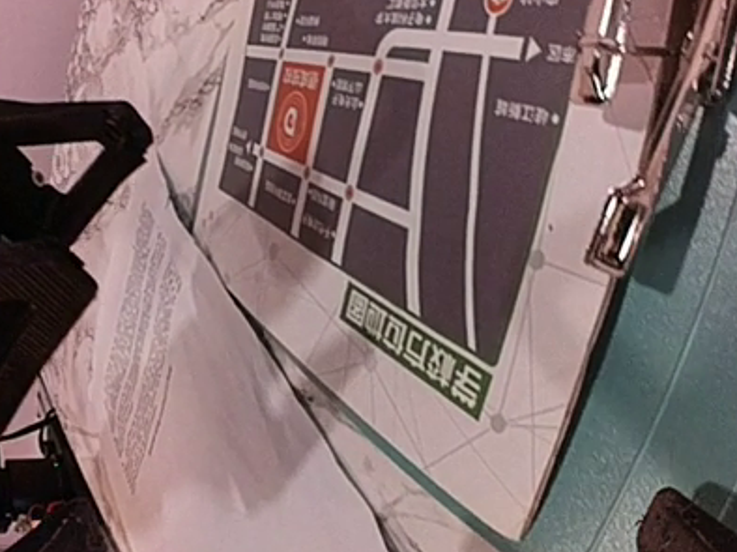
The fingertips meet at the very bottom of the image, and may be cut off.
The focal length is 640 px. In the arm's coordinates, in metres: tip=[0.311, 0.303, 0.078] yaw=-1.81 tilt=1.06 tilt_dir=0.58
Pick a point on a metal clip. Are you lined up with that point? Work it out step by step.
Metal clip: pixel (694, 4)
Going straight down, the gripper lands at: (561, 486)
Offset right in the picture: about 0.045 m
Offset up in the picture: about 0.088 m
Picture right, in the arm's axes = (cos(yaw), sin(yaw)) = (cos(-1.81), sin(-1.81)) = (-0.237, -0.972)
Picture up, in the arm's axes = (-sin(yaw), cos(yaw)) = (0.972, -0.237)
Move = offset right * picture right + offset up * picture up = 0.045 * (-0.237, -0.972) + 0.088 * (0.972, -0.237) = (0.075, -0.065) m
Goal = tip + move = (0.311, 0.303) + (0.075, -0.065) = (0.386, 0.238) m
Distance to move = sqrt(0.075^2 + (-0.065)^2) = 0.099 m
Lined up (within 0.02 m)? 0.099 >= 0.02, so no
